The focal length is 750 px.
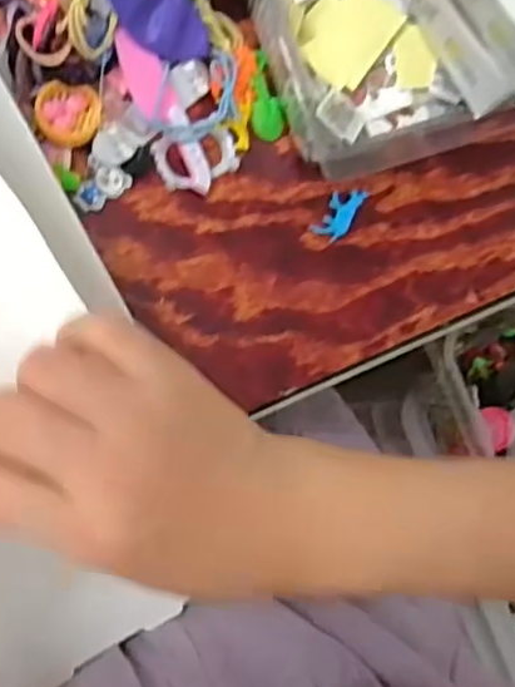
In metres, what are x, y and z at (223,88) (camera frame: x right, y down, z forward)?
(-0.020, -0.133, 0.398)

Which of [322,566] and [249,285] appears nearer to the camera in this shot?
[322,566]

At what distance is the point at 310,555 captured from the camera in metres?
0.278

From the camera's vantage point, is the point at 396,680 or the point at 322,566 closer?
the point at 322,566

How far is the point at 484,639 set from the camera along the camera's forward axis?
0.765 metres

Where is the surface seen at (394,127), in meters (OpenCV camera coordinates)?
(0.064, -0.106, 0.387)

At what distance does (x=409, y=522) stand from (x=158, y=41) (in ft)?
0.862

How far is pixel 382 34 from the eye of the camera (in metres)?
0.378

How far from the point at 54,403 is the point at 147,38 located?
225mm

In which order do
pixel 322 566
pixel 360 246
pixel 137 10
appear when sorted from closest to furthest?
pixel 322 566
pixel 137 10
pixel 360 246

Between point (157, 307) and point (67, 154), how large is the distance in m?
0.092

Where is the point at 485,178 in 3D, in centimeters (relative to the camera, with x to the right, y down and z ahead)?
(12.4, -9.2, 45.2)

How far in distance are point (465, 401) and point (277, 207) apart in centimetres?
29.6

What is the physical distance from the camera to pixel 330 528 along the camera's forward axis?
282mm

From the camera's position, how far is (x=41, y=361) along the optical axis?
24.1 cm

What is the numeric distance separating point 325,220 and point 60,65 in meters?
0.160

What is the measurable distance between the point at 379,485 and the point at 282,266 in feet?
0.520

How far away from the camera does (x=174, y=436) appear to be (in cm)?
25.0

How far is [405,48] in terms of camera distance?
0.381 m

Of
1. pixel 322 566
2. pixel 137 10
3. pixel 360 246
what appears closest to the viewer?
pixel 322 566

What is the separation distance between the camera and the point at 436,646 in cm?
43.6

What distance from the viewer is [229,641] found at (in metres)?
0.361
